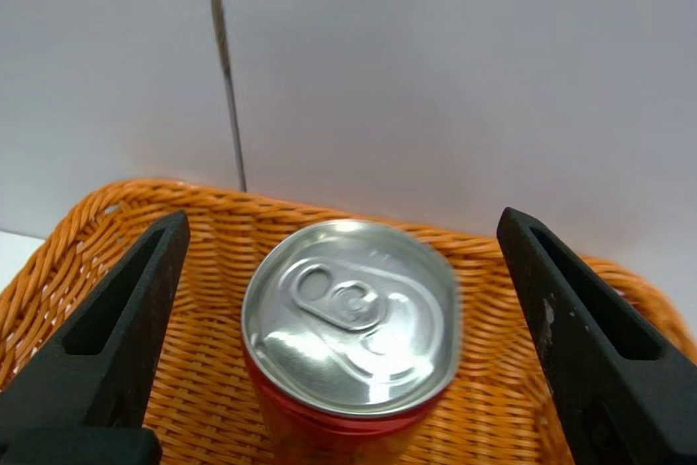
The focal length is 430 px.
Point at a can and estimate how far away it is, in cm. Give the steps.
Pixel: (352, 319)
Opposite edges: (242, 343), (458, 346)
Size in pixels = √((458 − 242)² + (346 − 343)²) = 216 px
Actual size ≈ 5.1 cm
Distance = focal length × actual size / size in pixels = 430 × 5.1 / 216 = 10.2 cm
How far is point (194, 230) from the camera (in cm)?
24.1
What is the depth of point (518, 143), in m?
0.185
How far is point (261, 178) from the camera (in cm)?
23.3
